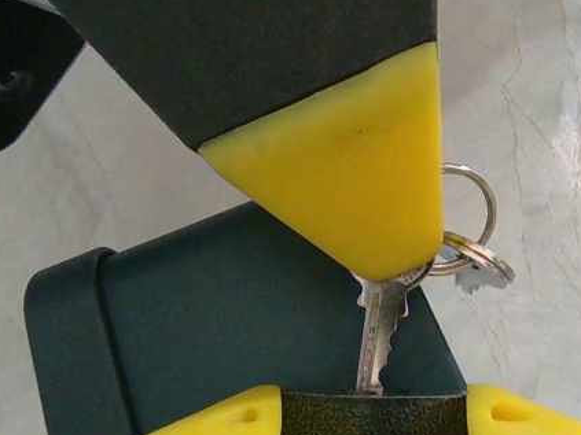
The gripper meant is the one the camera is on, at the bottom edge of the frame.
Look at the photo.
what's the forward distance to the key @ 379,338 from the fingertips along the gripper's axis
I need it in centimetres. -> I'd say 0.8 cm.
